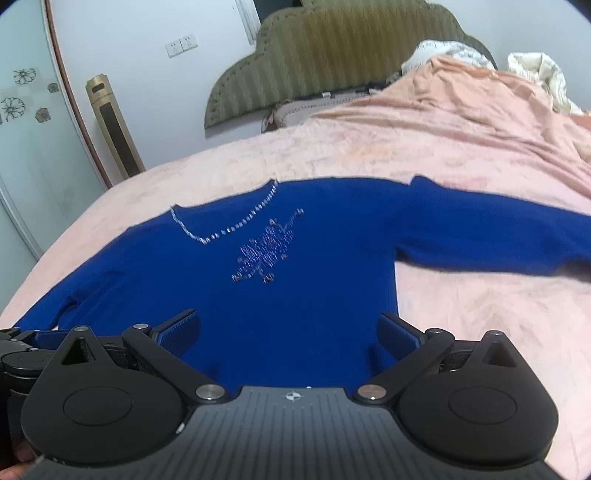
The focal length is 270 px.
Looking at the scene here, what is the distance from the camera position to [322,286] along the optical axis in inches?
8.92

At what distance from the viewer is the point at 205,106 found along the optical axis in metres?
1.328

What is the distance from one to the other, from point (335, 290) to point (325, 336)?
44 millimetres

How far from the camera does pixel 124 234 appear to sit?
411 millimetres

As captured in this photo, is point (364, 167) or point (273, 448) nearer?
point (273, 448)

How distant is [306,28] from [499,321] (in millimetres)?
1570

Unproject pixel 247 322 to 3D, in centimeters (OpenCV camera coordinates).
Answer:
(-3.6, 6.0, 21.6)

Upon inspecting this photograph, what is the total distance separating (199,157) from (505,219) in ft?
2.377

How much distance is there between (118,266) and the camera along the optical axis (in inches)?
12.79

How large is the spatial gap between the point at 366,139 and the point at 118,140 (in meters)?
1.244

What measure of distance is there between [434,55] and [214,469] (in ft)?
3.042

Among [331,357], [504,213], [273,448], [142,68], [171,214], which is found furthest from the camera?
[142,68]

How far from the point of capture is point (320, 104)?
1137 millimetres

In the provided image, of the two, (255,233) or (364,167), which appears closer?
(255,233)

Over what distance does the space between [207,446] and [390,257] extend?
8.25 inches

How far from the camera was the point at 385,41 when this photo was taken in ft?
3.963

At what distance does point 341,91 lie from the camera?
136.7cm

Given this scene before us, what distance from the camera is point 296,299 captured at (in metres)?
0.223

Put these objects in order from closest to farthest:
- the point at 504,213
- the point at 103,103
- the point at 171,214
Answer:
the point at 504,213 → the point at 171,214 → the point at 103,103

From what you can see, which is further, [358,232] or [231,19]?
[231,19]

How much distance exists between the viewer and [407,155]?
38.4 cm

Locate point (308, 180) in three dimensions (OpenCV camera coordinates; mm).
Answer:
(23, -98, 391)

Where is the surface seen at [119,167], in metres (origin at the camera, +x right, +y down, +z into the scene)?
(-0.898, -0.421, 1.188)
